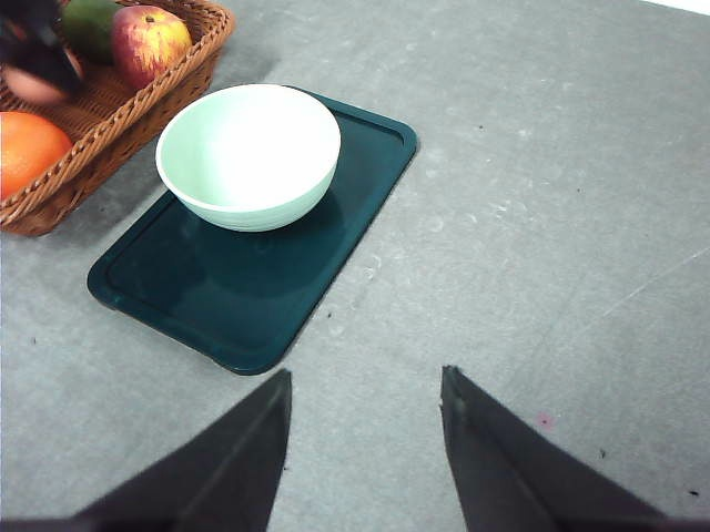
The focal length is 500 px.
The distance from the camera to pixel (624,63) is 20.7in.
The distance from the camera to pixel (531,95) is 19.5in.
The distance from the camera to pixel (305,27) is 22.1in.
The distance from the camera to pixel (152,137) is 18.1in.
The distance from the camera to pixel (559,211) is 16.4in.
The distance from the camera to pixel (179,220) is 16.0in.
